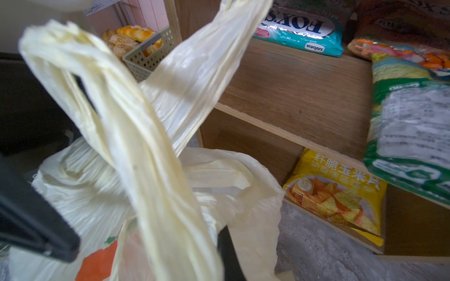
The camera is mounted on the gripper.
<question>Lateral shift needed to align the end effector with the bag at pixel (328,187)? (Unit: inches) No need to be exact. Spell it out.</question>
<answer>Seven inches to the right</answer>
